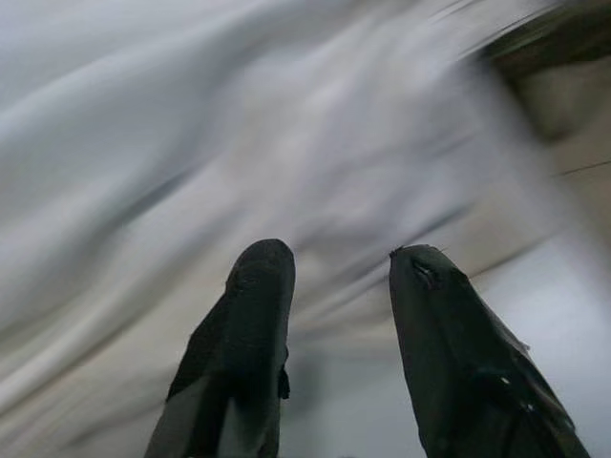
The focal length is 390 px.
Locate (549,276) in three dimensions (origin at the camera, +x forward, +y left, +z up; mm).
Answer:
(178, -111, -19)

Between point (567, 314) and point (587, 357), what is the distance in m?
0.02

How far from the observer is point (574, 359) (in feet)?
0.53

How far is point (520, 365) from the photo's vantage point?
2.42 inches

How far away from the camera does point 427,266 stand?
8.1cm

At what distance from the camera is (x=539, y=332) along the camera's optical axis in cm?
16.8

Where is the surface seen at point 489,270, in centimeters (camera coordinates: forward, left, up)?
(18.0, -8.4, -1.7)

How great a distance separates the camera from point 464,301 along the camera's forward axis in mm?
69

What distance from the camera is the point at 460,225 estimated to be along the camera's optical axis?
0.17 metres

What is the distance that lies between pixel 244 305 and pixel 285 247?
3.3cm

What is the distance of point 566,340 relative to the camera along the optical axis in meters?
0.17

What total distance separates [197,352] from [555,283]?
172 mm

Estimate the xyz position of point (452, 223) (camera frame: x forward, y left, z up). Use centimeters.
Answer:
(17.0, -6.3, 0.5)

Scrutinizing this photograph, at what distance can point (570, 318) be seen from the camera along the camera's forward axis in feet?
0.55

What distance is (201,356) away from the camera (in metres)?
0.06
